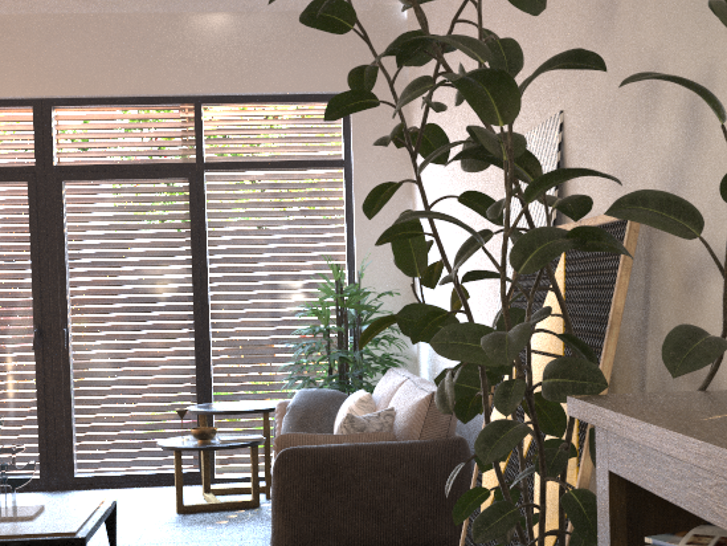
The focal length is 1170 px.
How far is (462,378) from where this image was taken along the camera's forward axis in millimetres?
3198

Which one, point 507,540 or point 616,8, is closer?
point 507,540

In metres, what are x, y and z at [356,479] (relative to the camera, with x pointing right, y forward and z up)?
(-0.03, 5.41, -0.96)

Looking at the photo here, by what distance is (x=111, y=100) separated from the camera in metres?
8.82

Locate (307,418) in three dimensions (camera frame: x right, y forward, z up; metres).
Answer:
(-0.34, 7.17, -0.89)

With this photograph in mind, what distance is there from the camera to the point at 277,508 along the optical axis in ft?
17.8

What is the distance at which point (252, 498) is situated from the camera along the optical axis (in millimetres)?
7765

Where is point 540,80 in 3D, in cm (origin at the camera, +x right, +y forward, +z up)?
(68, 454, 74)

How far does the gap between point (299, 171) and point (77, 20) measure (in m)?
1.95

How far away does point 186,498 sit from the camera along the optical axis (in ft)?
26.7

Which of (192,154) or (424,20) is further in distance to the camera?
(192,154)

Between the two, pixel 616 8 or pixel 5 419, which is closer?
pixel 616 8

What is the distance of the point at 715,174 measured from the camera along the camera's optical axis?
9.04 feet

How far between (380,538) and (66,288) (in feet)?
13.8

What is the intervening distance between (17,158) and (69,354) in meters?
1.51

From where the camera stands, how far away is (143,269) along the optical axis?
29.1ft

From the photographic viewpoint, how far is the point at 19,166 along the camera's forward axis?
28.8 feet

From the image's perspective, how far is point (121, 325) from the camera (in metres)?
8.85

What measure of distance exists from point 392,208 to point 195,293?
5.29ft

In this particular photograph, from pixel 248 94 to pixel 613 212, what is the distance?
269 inches

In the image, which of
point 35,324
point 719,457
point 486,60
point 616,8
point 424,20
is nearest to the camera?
point 719,457

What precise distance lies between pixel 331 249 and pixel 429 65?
1865 mm

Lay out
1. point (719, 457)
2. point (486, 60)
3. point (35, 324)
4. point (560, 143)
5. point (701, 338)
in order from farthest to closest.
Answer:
1. point (35, 324)
2. point (560, 143)
3. point (486, 60)
4. point (701, 338)
5. point (719, 457)
